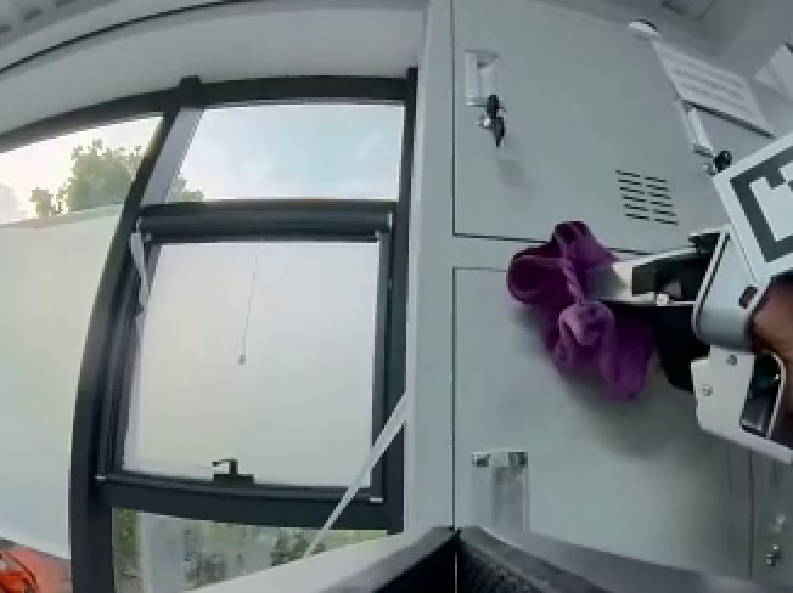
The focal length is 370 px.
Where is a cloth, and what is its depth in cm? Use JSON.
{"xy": [599, 341], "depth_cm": 23.1}
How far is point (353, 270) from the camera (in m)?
1.031
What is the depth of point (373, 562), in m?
0.084
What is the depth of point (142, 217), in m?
0.955
